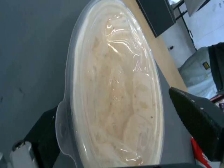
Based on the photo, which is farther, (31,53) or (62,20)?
(62,20)

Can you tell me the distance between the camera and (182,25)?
2351 millimetres

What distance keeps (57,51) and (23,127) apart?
3.04 inches

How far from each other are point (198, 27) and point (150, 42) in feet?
7.627

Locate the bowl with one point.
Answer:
[116,89]

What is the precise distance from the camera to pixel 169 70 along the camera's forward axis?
21.21 inches

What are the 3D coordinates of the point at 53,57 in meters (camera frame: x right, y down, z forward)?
(-0.072, -0.027, 0.141)

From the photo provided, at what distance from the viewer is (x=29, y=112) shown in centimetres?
10.9

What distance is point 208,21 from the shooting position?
2.004m

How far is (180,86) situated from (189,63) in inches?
23.78

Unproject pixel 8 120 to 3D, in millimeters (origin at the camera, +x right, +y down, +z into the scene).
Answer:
(-88, 22, 97)

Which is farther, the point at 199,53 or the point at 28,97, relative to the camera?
the point at 199,53

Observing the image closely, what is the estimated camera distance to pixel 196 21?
6.807 ft

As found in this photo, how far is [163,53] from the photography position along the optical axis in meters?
0.555

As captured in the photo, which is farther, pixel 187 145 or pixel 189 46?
pixel 189 46

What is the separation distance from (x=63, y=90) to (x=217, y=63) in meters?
1.205

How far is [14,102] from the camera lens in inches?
4.06

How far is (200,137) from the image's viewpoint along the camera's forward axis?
81 millimetres
